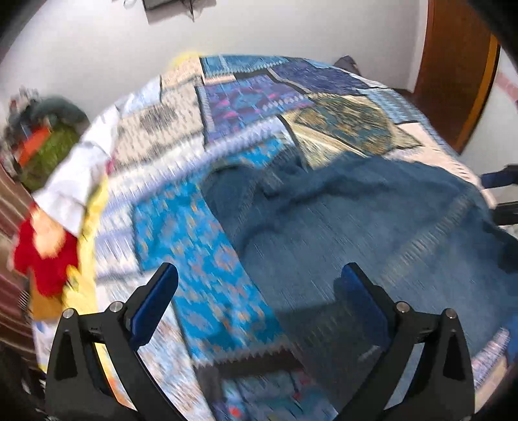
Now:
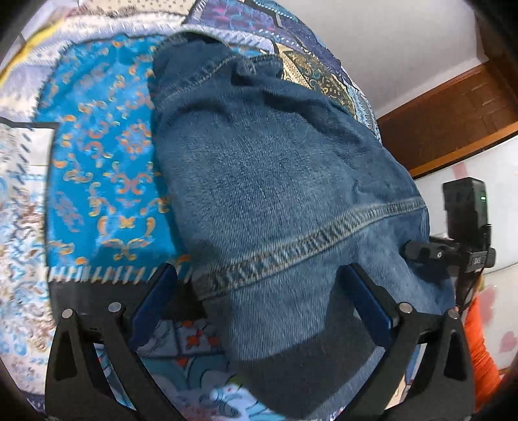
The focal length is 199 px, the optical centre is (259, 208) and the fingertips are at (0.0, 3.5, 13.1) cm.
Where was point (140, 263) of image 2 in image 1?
[262, 342]
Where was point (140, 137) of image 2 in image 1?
[229, 257]
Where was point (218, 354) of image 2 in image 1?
[320, 388]
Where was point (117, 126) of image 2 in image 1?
[208, 254]
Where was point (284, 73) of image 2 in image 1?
[303, 148]
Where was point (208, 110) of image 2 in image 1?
[261, 231]
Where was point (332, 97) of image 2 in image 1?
[356, 131]
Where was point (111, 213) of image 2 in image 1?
[230, 314]
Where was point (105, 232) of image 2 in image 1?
[230, 327]
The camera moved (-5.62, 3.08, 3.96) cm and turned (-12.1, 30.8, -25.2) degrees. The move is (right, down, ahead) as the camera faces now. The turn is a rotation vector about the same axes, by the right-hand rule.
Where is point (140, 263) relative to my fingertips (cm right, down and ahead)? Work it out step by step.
Match in image 1: (262, 342)
Lens distortion: too large to triangulate
Depth ~ 12.2 cm
Right of the camera ~ -8.6 cm
Down from the camera ~ 4.0 cm
From the fingertips = (right, down, depth) - fingertips = (-8.6, 4.0, 12.2) - (0.0, 3.5, 13.1) = (-8.6, 0.5, -0.9) cm
If I closed now, would that point be between the fingertips? no
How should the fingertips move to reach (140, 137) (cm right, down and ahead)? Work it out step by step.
Match in image 1: (229, 257)
Lens distortion: too large to triangulate
Depth ~ 14.9 cm
Right of the camera ~ -10.8 cm
Down from the camera ~ -6.4 cm
From the fingertips = (right, down, depth) - fingertips = (-10.8, -6.4, 14.9) - (0.0, 3.5, 13.1) = (-10.8, -9.9, 1.8) cm
If I closed now, would that point be between the fingertips? no
